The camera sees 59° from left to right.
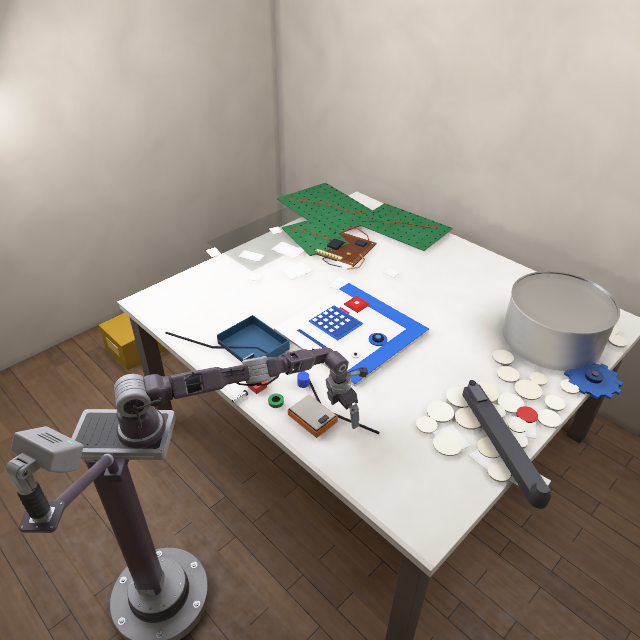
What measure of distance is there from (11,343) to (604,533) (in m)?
3.066

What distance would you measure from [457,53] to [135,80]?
63.27 inches

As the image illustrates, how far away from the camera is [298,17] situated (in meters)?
3.191

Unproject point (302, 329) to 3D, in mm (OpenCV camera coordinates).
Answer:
(-70, 38, 2249)

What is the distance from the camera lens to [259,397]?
1.977 m

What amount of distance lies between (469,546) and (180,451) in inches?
53.99

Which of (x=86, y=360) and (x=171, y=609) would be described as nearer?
(x=171, y=609)

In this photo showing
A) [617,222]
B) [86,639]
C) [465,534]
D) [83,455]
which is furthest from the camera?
[617,222]

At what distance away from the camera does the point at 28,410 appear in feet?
9.494

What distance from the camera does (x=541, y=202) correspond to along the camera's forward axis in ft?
8.620

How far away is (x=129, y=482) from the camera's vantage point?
1705 mm

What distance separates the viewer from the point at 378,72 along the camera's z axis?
9.724 feet

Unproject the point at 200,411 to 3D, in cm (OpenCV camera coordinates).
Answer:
(-61.3, 46.9, 290.1)

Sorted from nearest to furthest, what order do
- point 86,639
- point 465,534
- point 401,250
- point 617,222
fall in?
point 465,534 → point 86,639 → point 617,222 → point 401,250

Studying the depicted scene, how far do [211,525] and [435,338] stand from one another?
1.230 metres

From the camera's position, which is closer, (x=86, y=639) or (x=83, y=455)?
(x=83, y=455)

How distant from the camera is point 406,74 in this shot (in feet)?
9.339

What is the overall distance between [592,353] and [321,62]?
86.43 inches

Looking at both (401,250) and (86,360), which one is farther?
(86,360)

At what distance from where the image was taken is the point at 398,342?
7.169 ft

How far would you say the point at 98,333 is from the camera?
3369 millimetres

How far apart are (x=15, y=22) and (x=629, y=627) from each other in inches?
135.89

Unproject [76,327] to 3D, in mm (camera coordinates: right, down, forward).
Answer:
(-1433, 44, 3329)
